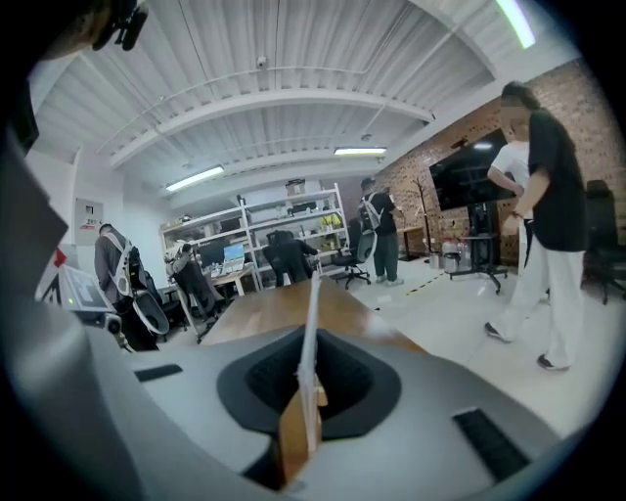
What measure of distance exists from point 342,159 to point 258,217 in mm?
2664

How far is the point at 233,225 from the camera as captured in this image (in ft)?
9.705

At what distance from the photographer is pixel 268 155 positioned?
8.686 feet

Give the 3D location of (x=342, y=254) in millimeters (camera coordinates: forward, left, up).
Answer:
(2801, -567, -120)

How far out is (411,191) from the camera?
9.135 feet

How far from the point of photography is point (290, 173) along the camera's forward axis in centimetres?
309.6

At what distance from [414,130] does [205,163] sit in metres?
4.174

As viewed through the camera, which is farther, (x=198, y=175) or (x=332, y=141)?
(x=332, y=141)

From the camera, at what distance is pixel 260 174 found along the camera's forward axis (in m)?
2.989

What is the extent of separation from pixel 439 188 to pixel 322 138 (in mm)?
2230

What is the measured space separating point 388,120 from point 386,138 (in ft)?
2.190

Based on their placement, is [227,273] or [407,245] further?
[407,245]

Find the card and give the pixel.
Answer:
(310,324)

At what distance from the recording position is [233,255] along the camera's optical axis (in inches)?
83.03

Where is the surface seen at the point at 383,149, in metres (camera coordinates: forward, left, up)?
(2.432, -1.394, 1.968)

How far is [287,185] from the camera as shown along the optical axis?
2789 millimetres

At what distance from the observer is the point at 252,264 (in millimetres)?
2568

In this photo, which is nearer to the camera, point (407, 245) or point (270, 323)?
point (270, 323)
